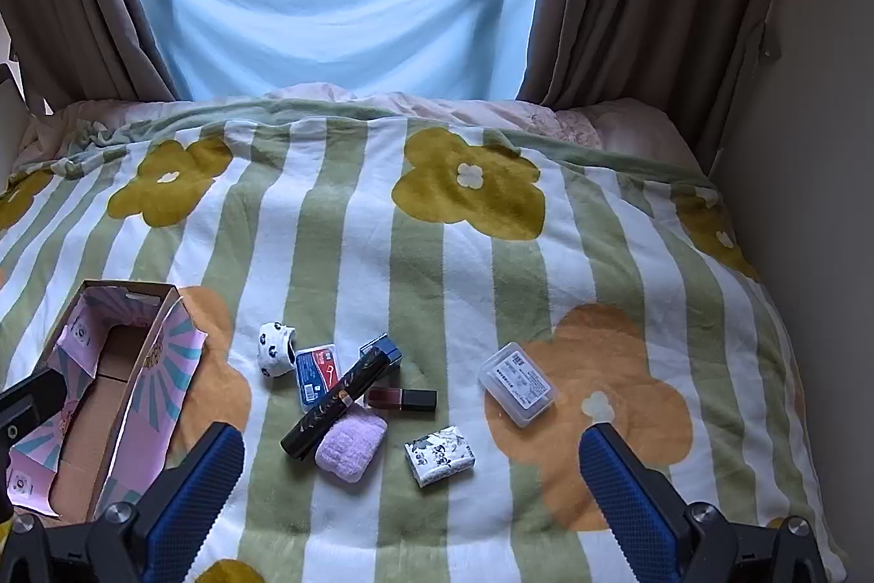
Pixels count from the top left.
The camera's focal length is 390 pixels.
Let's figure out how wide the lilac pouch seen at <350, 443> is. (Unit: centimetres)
~5.2 cm
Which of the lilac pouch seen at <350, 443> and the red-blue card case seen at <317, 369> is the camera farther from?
The red-blue card case
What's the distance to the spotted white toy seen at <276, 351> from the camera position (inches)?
~16.9 in
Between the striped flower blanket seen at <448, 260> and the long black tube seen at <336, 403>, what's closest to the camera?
The long black tube
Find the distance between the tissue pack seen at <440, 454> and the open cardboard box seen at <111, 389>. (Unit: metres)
~0.427 m
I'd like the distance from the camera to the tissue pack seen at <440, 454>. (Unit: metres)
~0.378 m
